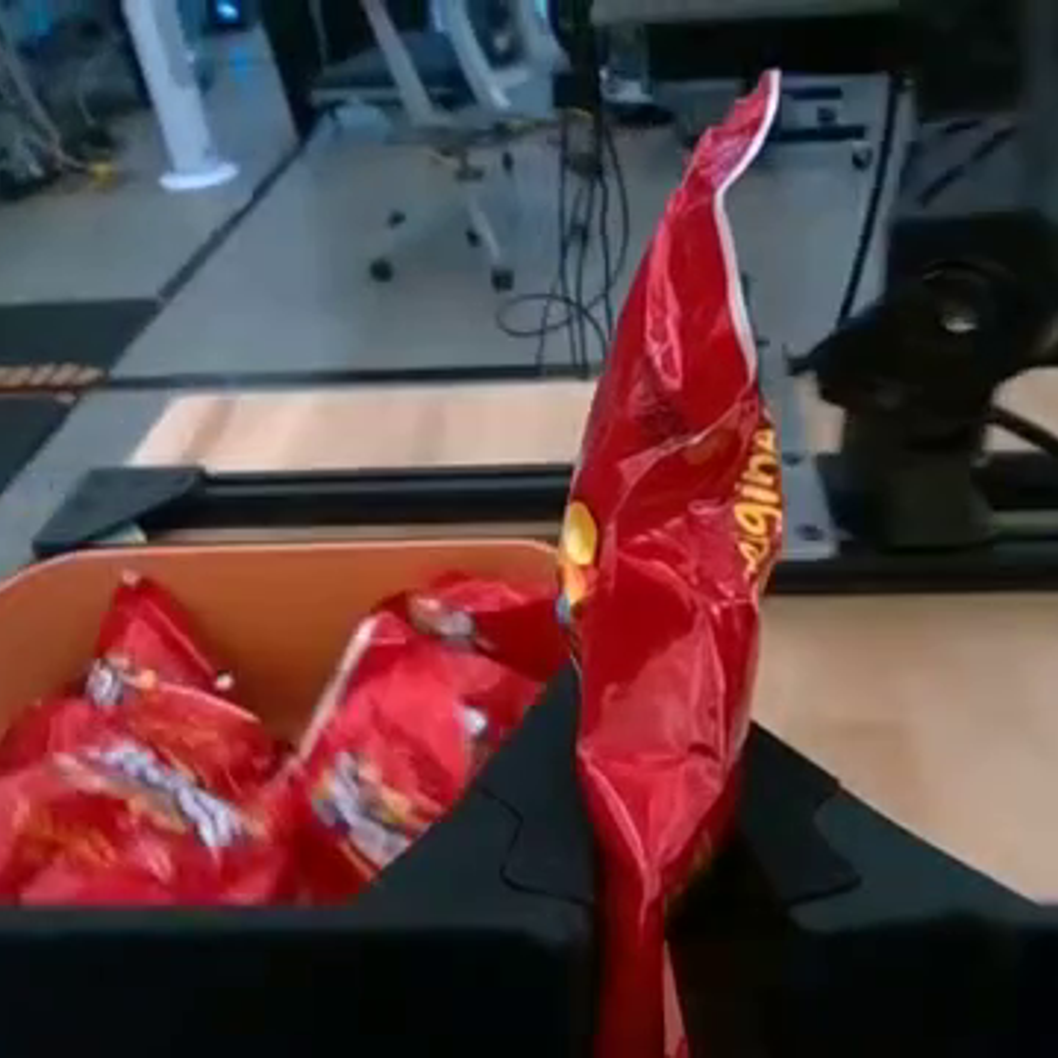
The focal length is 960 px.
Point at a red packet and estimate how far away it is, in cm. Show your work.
Position in the image: (674, 512)
Edges: (562, 565), (771, 565)
Apparent size = 771 - 562 = 209 px
Real size: about 1.8 cm
Distance = focal length * real size / apparent size = 960 * 1.8 / 209 = 8.3 cm
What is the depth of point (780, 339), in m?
2.174
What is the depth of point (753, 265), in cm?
249.7
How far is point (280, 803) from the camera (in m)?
0.240
